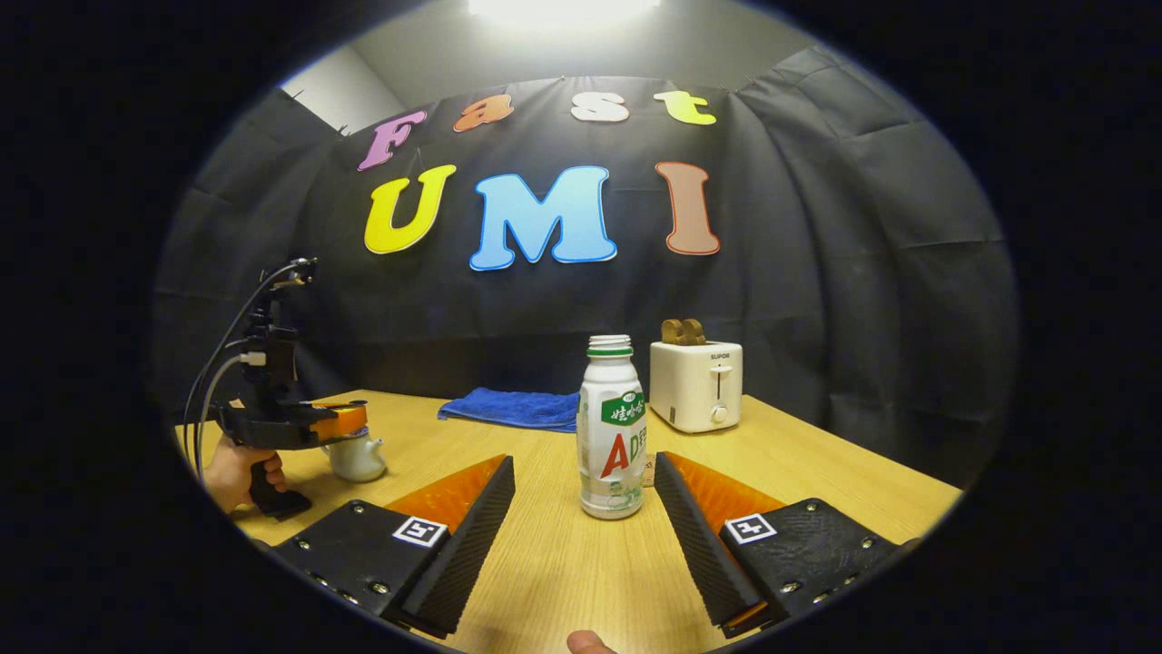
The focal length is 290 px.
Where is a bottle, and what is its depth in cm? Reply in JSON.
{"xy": [611, 405], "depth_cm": 22.7}
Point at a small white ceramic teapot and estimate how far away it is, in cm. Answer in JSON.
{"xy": [357, 461], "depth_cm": 23.3}
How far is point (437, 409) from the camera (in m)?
0.58
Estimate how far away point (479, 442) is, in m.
0.42
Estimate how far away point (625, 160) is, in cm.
62.8
